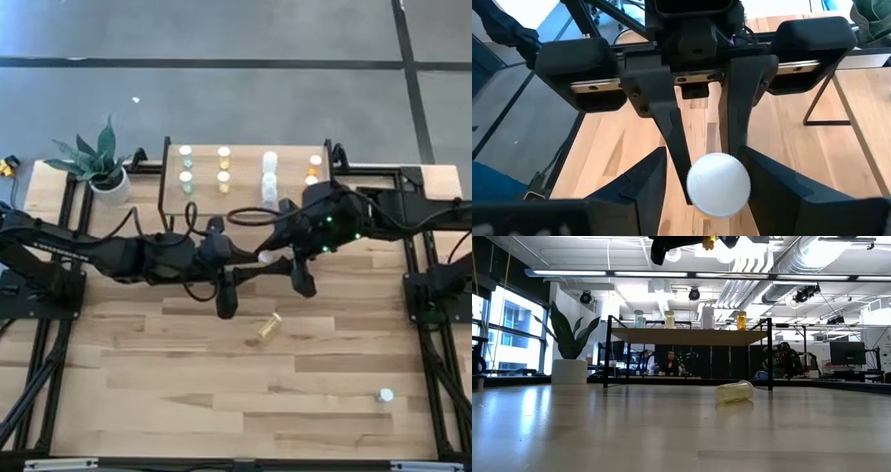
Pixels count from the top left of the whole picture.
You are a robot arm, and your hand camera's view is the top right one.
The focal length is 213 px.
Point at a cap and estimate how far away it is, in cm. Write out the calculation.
Location: (718, 185)
Edges: (718, 153), (718, 217)
Size in pixels = 217 - 153 = 64 px
Real size ~ 2.6 cm
Depth = focal length * real size / size in pixels = 213 * 2.6 / 64 = 8.7 cm
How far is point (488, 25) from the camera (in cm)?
57.1
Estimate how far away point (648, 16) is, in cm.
13.3
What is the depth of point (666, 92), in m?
0.129
